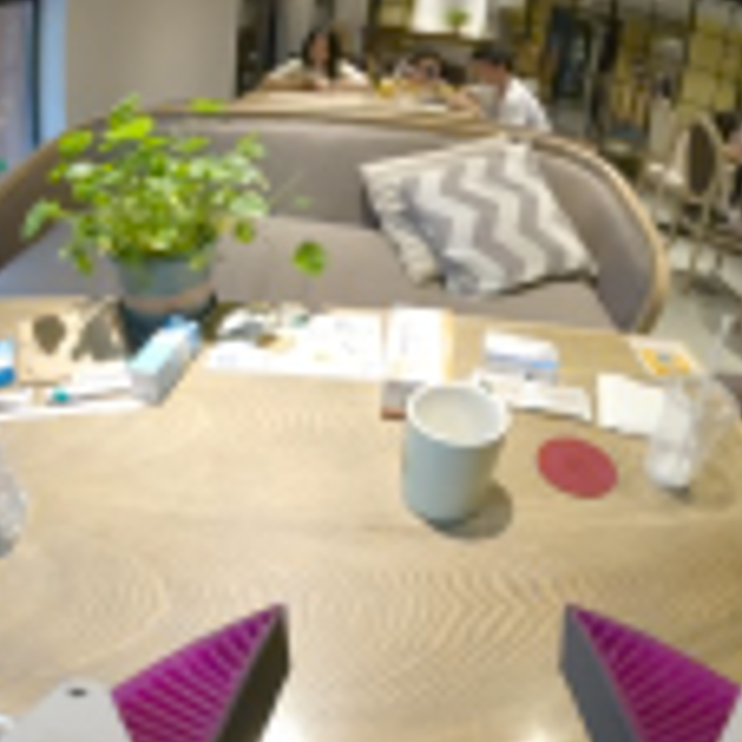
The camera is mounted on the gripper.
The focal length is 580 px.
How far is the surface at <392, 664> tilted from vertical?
90 deg.
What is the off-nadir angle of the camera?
56 deg.
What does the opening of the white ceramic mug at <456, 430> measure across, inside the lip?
0.078 metres.
